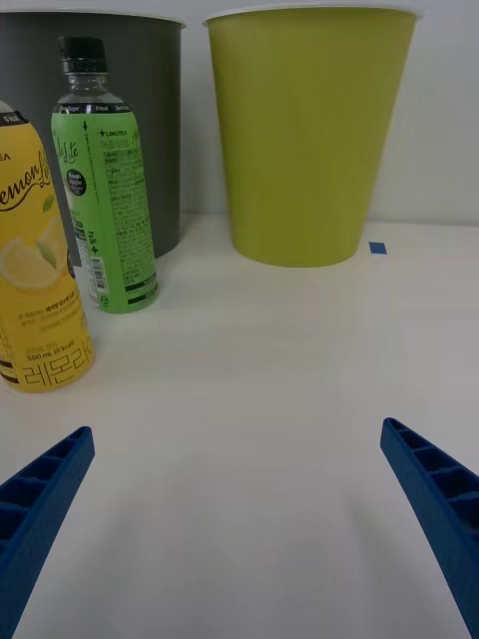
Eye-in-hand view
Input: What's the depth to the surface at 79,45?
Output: 25.8cm
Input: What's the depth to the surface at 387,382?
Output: 27.5cm
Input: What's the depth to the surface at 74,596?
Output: 16.4cm
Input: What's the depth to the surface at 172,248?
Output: 48.0cm
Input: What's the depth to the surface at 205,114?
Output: 52.3cm
